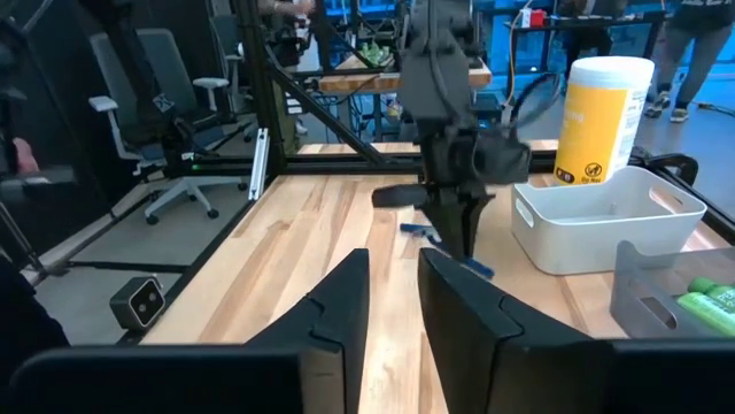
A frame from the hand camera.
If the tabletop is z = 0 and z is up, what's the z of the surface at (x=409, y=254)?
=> 0.000m
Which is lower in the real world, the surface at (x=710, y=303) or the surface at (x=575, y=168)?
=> the surface at (x=710, y=303)
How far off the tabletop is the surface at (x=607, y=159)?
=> 0.085m
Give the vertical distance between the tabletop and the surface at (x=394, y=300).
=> 0.000m
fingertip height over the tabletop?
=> 0.257m
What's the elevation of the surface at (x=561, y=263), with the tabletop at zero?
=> 0.028m
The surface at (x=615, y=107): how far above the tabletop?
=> 0.164m
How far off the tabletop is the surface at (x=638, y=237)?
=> 0.065m
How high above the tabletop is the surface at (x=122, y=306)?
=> 0.046m
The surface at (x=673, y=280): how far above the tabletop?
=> 0.032m
